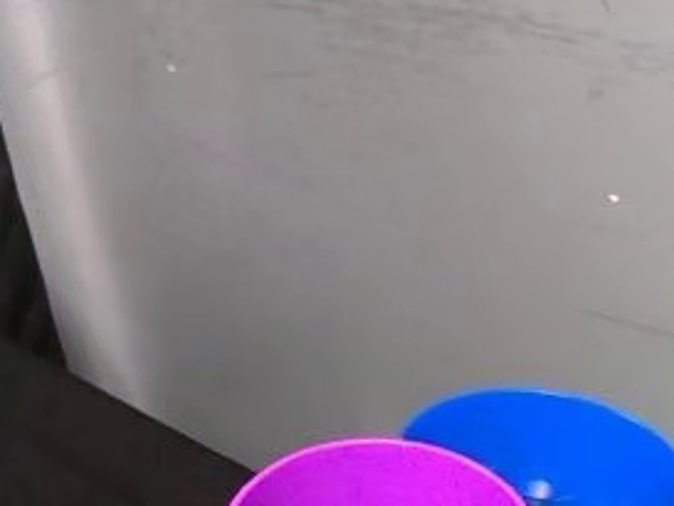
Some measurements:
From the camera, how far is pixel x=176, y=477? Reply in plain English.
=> The estimated depth of pixel x=176, y=477 from the camera is 480 millimeters.
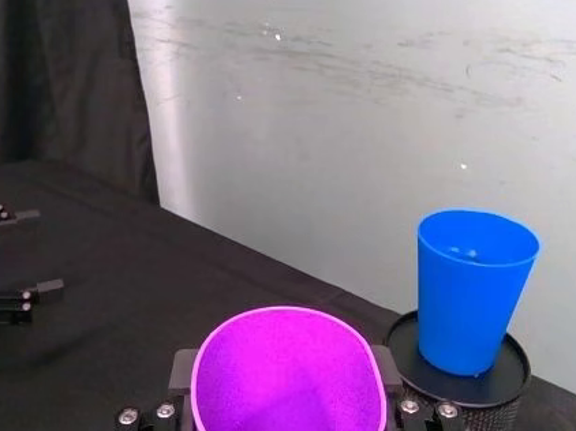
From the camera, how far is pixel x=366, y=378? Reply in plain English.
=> The estimated depth of pixel x=366, y=378 from the camera is 154 millimeters.
